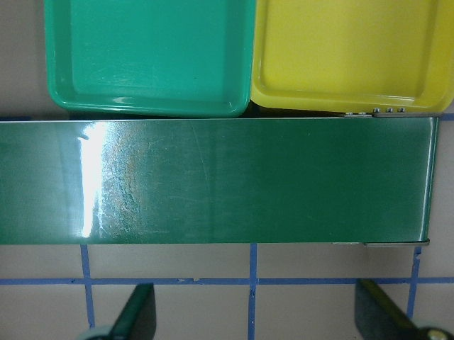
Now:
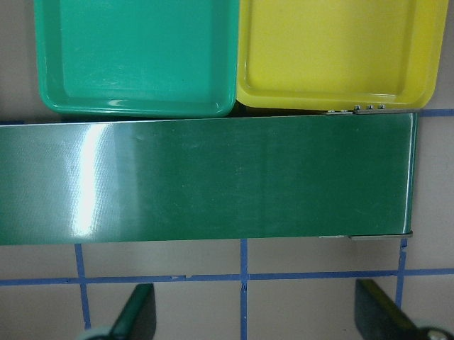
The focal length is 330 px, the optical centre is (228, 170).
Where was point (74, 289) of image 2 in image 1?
[79, 289]
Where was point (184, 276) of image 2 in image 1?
[192, 279]
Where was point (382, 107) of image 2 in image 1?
[402, 110]
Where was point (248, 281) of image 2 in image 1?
[257, 286]
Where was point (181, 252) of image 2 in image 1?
[189, 255]
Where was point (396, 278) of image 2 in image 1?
[408, 285]
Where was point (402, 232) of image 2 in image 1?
[418, 240]
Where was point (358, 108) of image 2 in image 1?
[377, 110]
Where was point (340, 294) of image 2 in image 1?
[351, 301]
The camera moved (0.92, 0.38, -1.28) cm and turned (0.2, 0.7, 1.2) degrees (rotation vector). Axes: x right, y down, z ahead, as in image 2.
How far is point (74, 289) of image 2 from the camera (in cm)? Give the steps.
Same point in image 1: (79, 289)
Lens distortion: small
Without the rotation = (79, 289) rotated by (-0.2, -0.7, -1.2) degrees = (76, 294)
Parallax in y = 294 - 289 = 5 px, too small to triangulate
Depth: about 50.1 cm
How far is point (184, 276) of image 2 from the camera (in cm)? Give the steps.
Same point in image 1: (192, 279)
Lens distortion: small
Without the rotation = (192, 279) rotated by (-0.2, -0.7, -1.2) degrees = (190, 281)
Parallax in x = 190 - 184 = 6 px, too small to triangulate
Depth: about 49.8 cm
